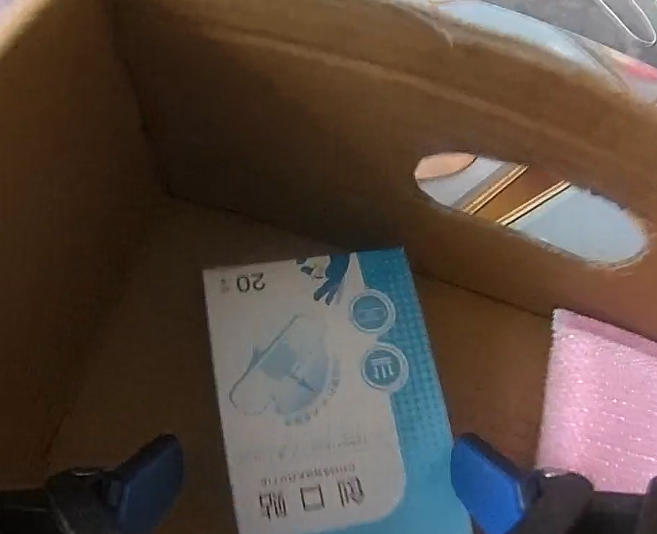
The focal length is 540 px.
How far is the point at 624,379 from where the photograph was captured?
0.529 feet

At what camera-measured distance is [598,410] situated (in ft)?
0.51

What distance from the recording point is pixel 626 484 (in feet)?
0.47

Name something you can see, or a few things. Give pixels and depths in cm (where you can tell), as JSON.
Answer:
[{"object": "pink sponge", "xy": [637, 404], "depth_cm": 15.7}, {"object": "blue bandage box", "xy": [334, 397]}]

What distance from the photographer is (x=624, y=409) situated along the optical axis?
0.512 ft

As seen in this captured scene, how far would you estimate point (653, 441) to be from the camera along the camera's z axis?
0.15 m
